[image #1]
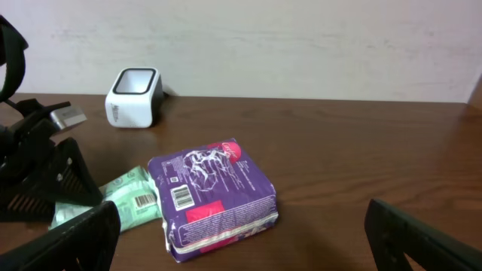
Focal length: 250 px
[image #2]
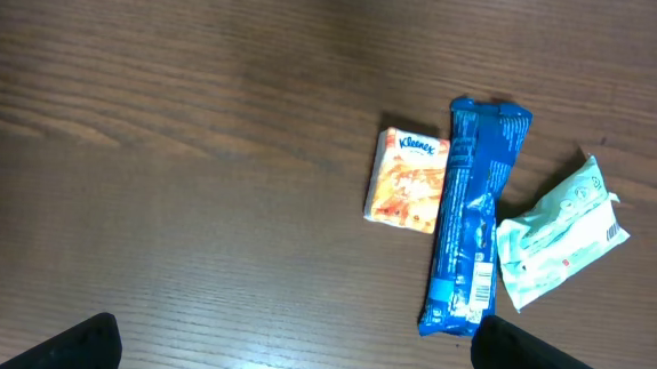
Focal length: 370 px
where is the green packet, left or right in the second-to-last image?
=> Left
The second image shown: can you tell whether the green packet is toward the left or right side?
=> Right
